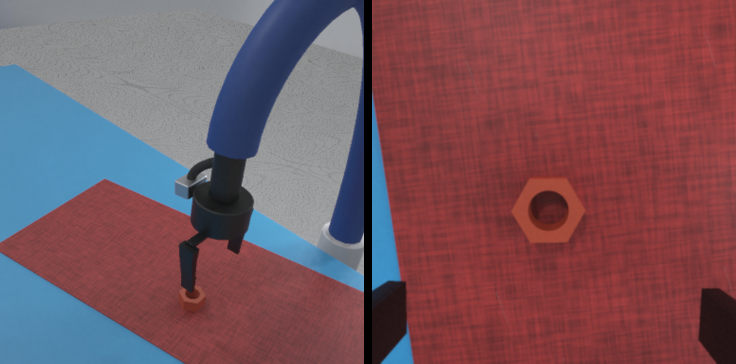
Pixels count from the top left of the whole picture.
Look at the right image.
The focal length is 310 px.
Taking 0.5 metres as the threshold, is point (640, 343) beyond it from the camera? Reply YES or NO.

NO.

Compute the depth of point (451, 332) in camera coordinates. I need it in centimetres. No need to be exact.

21 centimetres.

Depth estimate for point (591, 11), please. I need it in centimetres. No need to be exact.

20 centimetres.

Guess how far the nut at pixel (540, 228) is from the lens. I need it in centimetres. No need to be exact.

19 centimetres.

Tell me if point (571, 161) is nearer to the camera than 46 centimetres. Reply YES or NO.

YES.

